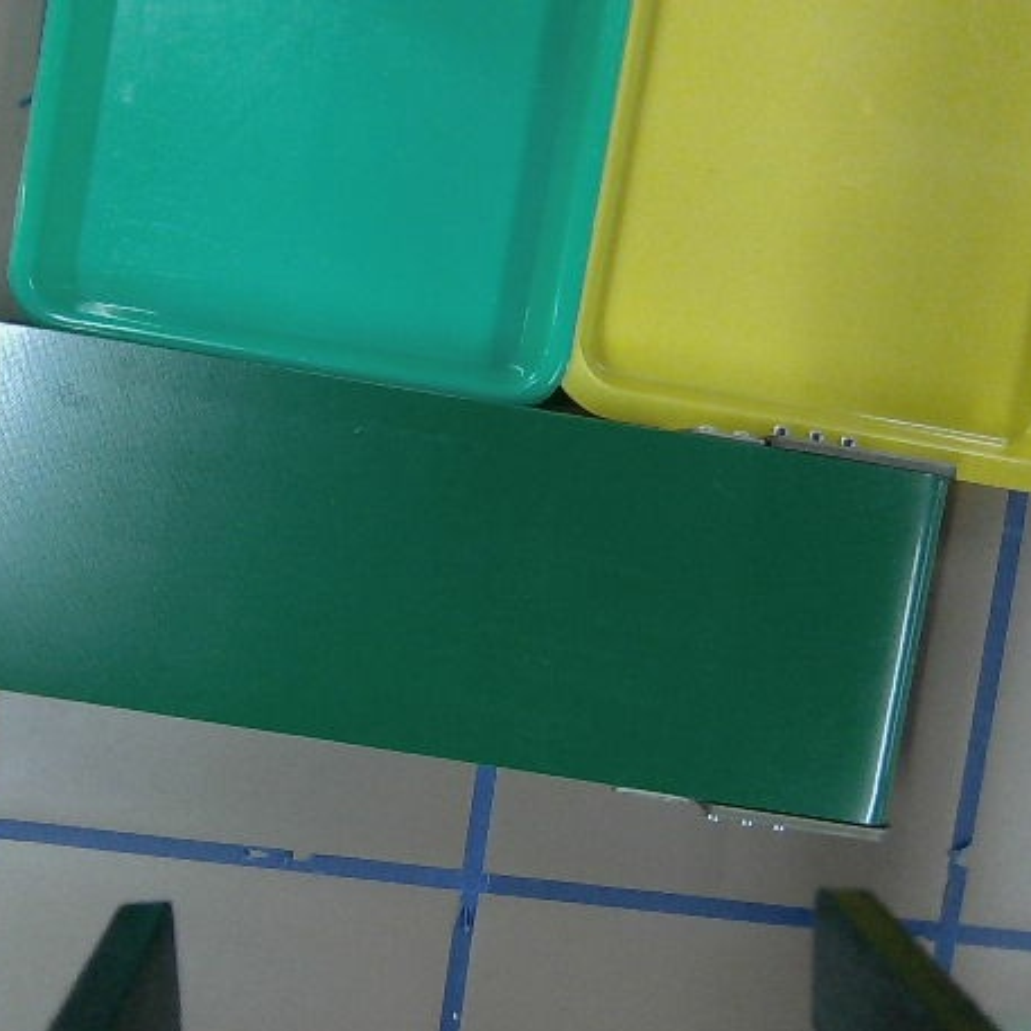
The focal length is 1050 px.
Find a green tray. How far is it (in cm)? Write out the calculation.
Location: (332, 186)
Opposite edges: (33, 118), (595, 205)
Size in the image = √((595 − 33)² + (205 − 118)²) = 569 px
True size ≈ 24.9 cm
Distance = focal length × true size ÷ size in the image = 1050 × 24.9 ÷ 569 = 45.9 cm
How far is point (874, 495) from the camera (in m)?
0.43
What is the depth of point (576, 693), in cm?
43.4
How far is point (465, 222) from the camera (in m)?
0.48
